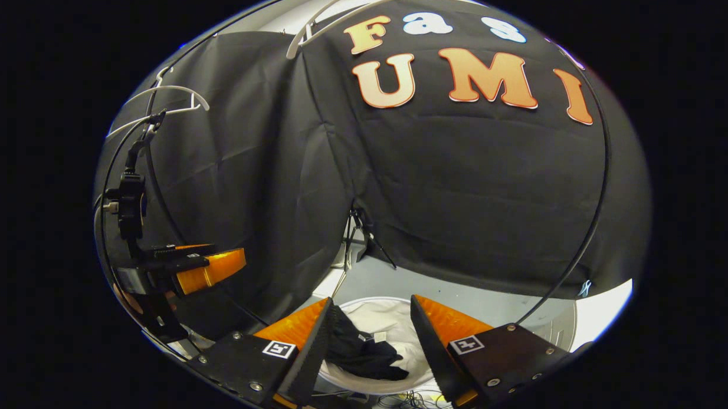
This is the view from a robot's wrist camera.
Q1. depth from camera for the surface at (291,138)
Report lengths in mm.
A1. Around 850 mm.

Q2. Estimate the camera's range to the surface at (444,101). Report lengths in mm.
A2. About 614 mm from the camera.

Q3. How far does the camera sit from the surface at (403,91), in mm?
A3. 683 mm from the camera.

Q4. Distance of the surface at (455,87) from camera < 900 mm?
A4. yes

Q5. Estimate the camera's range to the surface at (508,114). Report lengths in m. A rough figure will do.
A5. Around 0.48 m.

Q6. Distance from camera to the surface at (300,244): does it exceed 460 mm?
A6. yes

